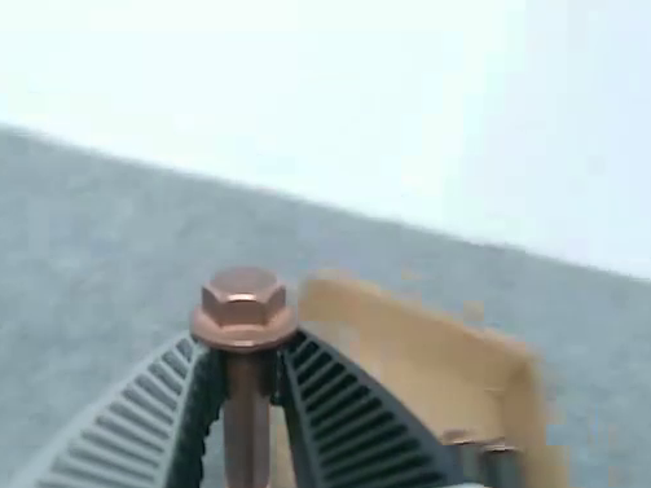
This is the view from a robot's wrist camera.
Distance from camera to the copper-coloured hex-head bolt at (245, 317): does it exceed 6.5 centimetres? yes
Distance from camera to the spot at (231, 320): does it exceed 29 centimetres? no
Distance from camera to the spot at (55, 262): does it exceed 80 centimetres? no
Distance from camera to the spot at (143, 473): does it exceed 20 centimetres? no
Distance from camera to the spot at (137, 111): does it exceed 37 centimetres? yes
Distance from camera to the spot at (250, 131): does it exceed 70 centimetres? no
